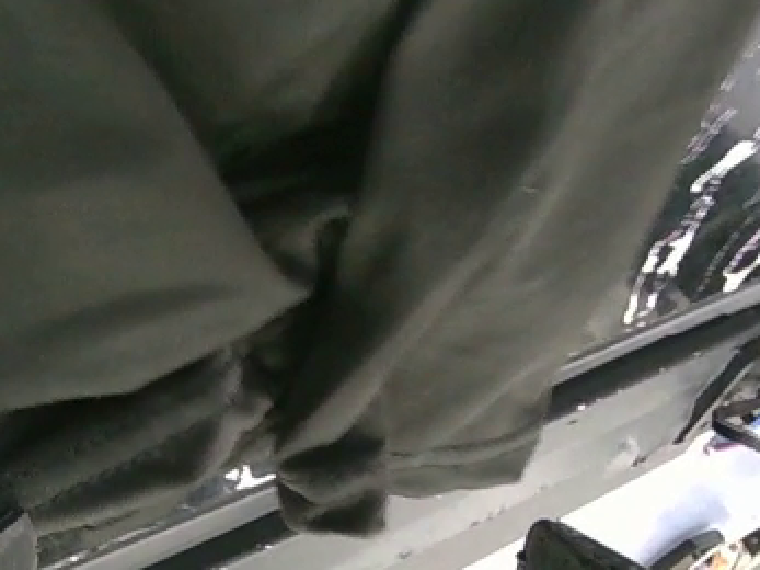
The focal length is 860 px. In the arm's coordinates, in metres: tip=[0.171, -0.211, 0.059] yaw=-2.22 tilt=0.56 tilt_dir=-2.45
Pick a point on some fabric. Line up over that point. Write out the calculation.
Fabric: at (154, 183)
Where the gripper would land: (210, 418)
Gap right in the image ≈ 0.000 m
Gap up in the image ≈ 0.049 m
Image right, in the arm's axes = (cos(yaw), sin(yaw)) = (cos(-2.22), sin(-2.22)) = (-0.605, -0.797)
Image up, in the arm's axes = (-sin(yaw), cos(yaw)) = (0.797, -0.605)
Move = gap right × image right + gap up × image up = 0.000 × (-0.605, -0.797) + 0.049 × (0.797, -0.605) = (0.039, -0.030) m
Goal = tip + move = (0.171, -0.211) + (0.039, -0.030) = (0.210, -0.241) m
Length of the move = √(0.039² + (-0.030)²) = 0.049 m
Lined up already (within 0.02 m)? 0.049 ≥ 0.02, so no
